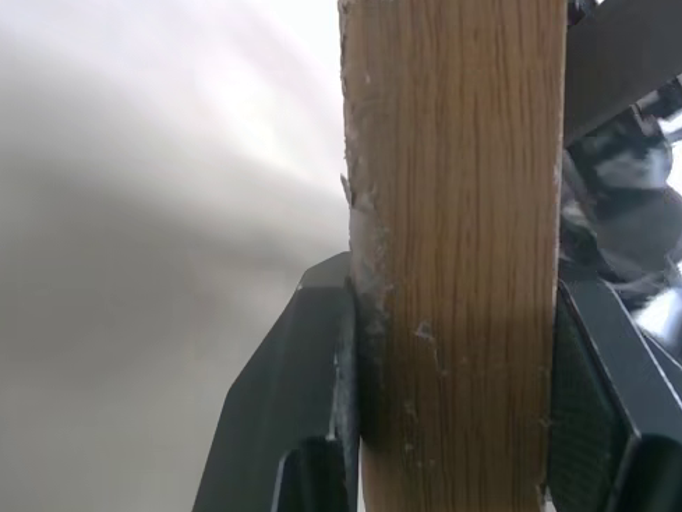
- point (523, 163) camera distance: 6.5 centimetres.
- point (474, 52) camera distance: 6.3 centimetres.
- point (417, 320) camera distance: 6.8 centimetres.
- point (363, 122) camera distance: 6.7 centimetres.
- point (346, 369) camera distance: 6.6 centimetres.
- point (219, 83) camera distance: 22.5 centimetres.
